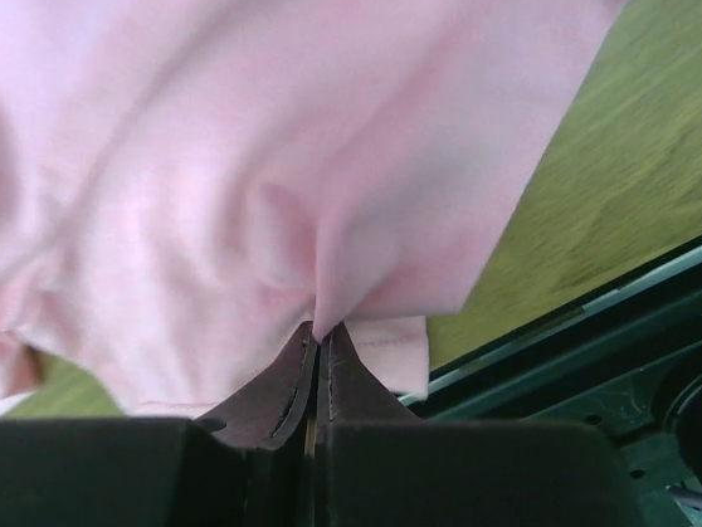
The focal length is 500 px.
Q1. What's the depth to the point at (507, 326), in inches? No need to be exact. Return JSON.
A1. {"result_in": 7}

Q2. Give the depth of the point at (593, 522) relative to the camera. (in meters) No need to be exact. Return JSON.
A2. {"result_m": 0.03}

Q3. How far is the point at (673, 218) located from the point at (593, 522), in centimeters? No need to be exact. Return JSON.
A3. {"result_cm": 14}

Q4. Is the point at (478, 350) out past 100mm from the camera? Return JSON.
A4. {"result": true}

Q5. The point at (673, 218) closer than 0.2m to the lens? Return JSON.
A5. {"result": true}

